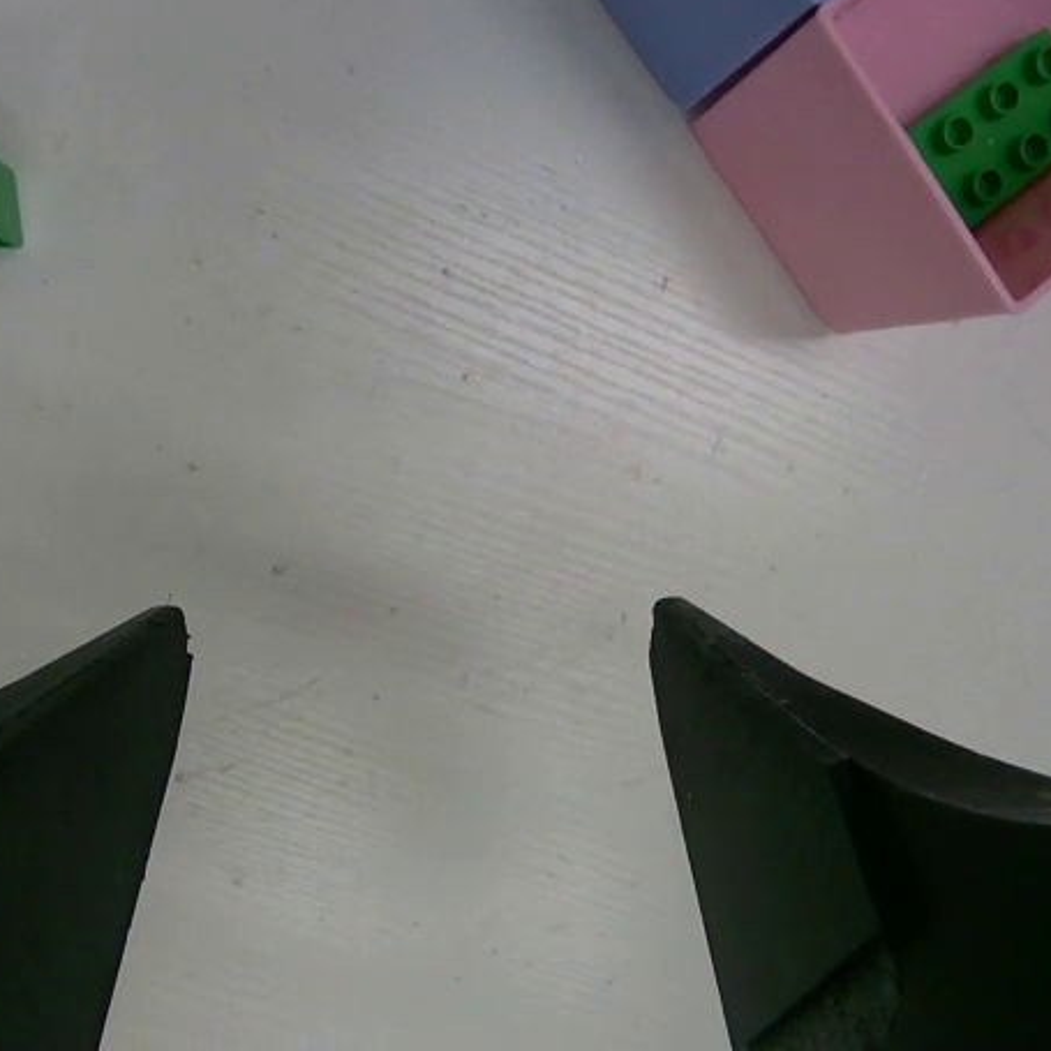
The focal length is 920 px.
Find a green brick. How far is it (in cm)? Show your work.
Position in the image: (992, 139)
Opposite edges: (972, 81), (1043, 173)
Span in pixels = √((1043 - 972)² + (173 - 81)²) = 116 px
Physical span ≈ 3.1 cm
Distance = focal length · physical span / span in pixels = 920 · 3.1 / 116 = 24.6 cm
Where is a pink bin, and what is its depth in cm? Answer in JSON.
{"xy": [807, 139], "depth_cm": 20.4}
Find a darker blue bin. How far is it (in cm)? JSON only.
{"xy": [701, 10], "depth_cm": 20.5}
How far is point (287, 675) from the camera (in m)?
0.249
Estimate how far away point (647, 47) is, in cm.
23.5
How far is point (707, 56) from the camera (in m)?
0.216
